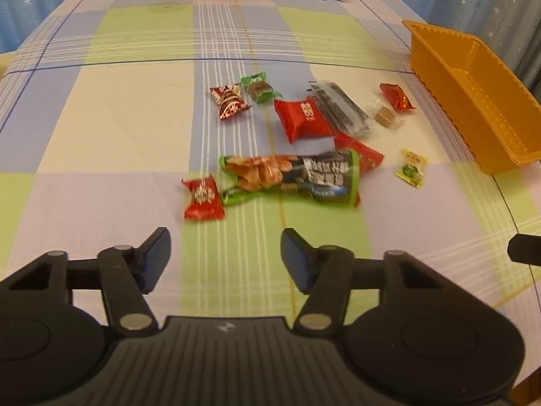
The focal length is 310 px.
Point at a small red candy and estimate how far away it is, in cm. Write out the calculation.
Location: (203, 198)
Endpoints: (201, 178), (205, 220)
Apparent size = √((205 - 201)² + (220 - 178)²) = 42 px
Real size ≈ 3.3 cm
Distance from the camera = focal length · real size / apparent size = 310 · 3.3 / 42 = 24.4 cm
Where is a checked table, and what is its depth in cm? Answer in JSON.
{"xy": [111, 129], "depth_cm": 29.4}
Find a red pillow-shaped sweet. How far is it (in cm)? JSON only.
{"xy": [302, 119], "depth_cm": 27.8}
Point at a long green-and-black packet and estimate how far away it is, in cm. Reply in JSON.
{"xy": [292, 179], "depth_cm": 23.4}
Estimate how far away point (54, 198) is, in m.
0.240
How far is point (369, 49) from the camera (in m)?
0.428
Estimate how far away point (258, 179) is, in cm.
23.9
